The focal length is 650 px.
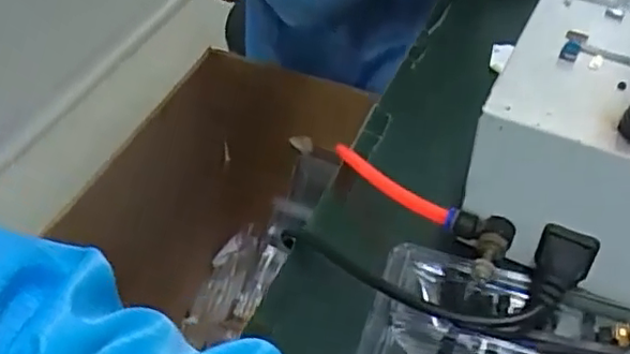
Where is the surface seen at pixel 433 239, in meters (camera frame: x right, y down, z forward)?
(0.067, 0.035, 0.365)

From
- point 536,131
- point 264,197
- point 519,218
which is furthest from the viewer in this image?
point 264,197

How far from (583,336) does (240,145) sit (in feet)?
2.24

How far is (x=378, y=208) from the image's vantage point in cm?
38.5

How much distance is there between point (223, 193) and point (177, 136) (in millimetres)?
111

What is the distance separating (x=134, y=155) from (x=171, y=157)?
2.61 inches

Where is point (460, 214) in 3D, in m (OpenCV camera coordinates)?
(0.081, 0.021, 0.358)

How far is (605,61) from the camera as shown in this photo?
33.6cm

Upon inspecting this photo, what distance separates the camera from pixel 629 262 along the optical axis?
0.33 m

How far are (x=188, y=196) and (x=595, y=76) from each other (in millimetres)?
802

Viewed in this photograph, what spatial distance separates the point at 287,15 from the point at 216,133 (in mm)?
300

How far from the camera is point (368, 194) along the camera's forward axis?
394 millimetres

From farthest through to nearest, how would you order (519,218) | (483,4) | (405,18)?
1. (405,18)
2. (483,4)
3. (519,218)

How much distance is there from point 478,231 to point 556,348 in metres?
0.07

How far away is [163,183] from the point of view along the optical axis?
41.45 inches

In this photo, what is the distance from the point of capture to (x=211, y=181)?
101.9cm

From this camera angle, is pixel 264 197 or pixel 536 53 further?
pixel 264 197

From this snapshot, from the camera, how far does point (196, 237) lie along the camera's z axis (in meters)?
1.08

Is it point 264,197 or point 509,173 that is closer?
point 509,173

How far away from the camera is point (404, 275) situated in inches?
14.53

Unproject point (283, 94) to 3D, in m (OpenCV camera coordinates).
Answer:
(-0.039, -0.105, 0.845)

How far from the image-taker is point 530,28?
35.0cm

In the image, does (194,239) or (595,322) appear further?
(194,239)
